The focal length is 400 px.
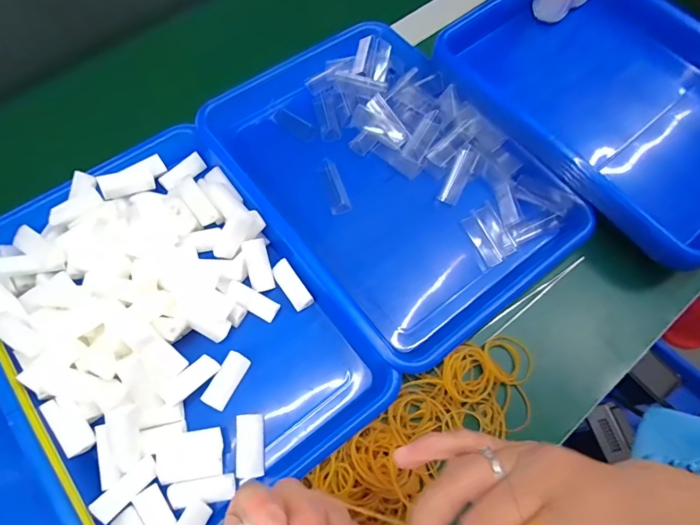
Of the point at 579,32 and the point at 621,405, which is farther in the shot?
the point at 621,405

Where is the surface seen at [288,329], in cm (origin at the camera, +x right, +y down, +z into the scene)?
(-5.4, 6.1, 34.4)

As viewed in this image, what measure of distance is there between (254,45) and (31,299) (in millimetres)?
1809

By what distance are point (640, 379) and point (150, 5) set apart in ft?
6.244

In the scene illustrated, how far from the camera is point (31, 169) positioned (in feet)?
4.501

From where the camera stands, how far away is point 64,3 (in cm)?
138.1

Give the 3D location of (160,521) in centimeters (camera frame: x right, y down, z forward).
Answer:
(-13.3, 18.2, 26.0)

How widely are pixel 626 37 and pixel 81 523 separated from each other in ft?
2.297

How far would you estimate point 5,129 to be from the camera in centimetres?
129.7

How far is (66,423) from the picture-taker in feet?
0.922

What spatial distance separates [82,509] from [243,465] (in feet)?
0.350

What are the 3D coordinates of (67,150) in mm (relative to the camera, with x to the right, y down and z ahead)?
(-1053, -406, 1484)

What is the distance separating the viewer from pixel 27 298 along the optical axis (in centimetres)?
31.9

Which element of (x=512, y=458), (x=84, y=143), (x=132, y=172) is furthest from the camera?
(x=84, y=143)

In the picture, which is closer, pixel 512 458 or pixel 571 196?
pixel 512 458

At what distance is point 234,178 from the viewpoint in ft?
1.241

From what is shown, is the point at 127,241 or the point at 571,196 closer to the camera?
the point at 127,241

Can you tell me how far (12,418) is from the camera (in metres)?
0.263

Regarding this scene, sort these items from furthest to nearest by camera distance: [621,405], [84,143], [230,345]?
[84,143] > [621,405] > [230,345]

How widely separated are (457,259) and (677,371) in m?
0.483

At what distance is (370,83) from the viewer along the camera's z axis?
43.0cm

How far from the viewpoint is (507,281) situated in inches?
14.41

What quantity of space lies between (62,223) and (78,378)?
14.2 cm
